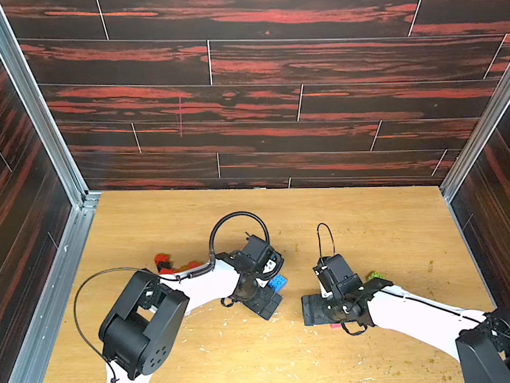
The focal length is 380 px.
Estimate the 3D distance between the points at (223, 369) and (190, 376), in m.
0.08
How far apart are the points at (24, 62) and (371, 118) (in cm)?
87.6
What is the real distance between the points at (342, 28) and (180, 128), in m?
0.47
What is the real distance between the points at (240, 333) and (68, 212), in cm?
70.4
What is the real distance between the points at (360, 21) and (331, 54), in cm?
8.9
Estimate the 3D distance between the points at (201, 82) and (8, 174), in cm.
50.5
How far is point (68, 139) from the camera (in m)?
1.09
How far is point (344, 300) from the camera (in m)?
0.70
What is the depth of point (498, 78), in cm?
95.6
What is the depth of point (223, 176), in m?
1.22
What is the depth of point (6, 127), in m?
0.90
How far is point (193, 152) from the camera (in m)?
1.13
